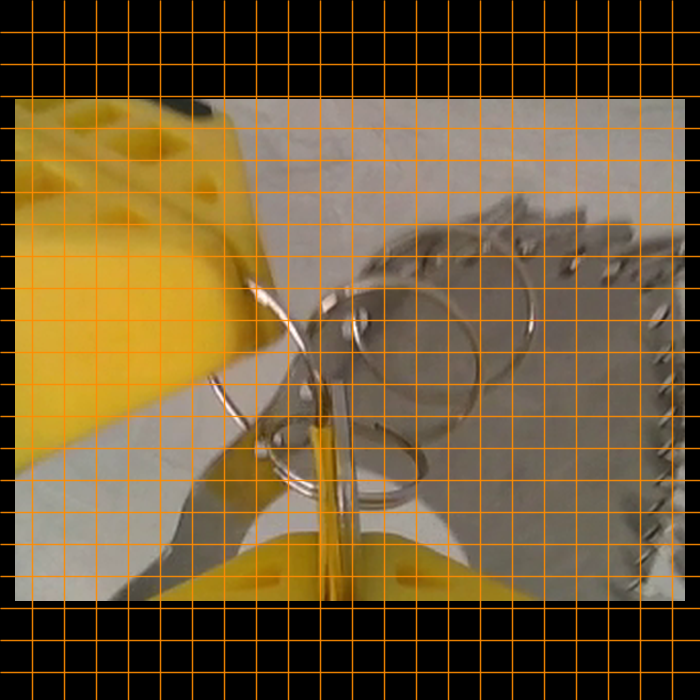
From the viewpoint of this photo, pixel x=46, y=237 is 0.086 m away.
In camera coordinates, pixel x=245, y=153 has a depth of 0.607 m.
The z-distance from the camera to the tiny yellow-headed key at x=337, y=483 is 0.083 m.
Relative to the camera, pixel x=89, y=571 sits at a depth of 0.509 m.
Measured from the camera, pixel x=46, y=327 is 0.090 m away.
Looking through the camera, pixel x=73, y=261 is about 0.086 m away.
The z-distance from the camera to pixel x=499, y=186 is 0.480 m.
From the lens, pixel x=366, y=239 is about 0.512 m away.
